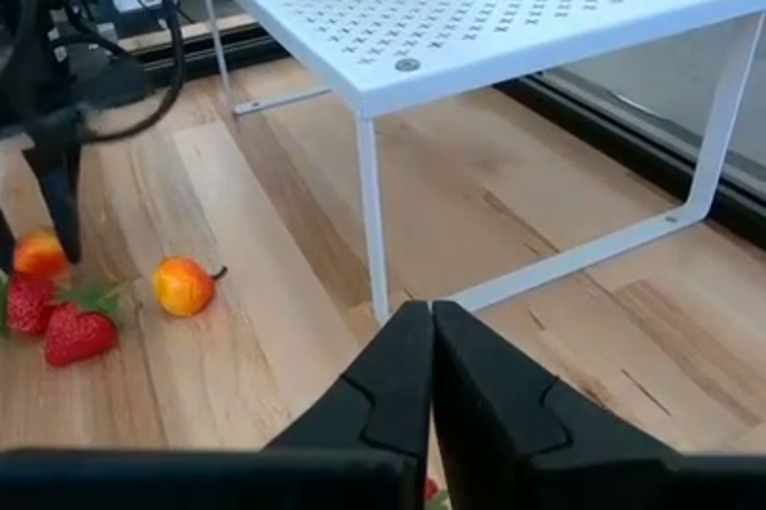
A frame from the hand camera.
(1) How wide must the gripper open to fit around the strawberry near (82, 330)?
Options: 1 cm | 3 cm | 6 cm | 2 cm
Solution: 3 cm
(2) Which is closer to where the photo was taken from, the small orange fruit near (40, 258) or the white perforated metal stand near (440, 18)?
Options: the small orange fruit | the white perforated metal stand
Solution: the white perforated metal stand
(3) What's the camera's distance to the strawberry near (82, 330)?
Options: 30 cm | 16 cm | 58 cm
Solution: 30 cm
